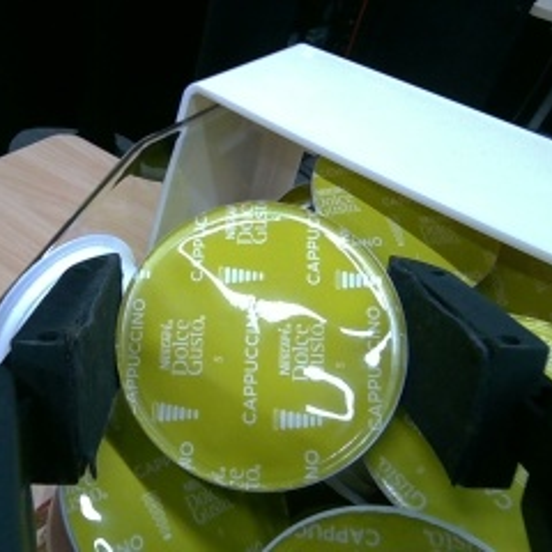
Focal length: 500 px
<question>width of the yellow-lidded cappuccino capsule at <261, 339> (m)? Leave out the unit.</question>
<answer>0.05</answer>
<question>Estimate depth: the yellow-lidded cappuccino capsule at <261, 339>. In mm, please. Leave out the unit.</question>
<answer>82</answer>
